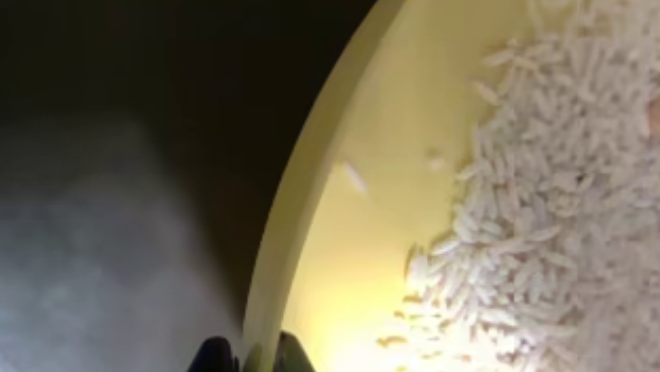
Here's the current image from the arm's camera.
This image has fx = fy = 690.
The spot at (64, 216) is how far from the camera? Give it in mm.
Roughly 128 mm.
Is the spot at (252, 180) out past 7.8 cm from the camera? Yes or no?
yes
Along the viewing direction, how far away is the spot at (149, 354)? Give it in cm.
The spot at (149, 354) sits about 14.5 cm away.
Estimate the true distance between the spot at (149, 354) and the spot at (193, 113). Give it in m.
It's about 0.053 m.
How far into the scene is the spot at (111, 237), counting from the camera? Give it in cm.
Estimated at 13.4 cm.
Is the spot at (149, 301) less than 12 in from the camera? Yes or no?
yes
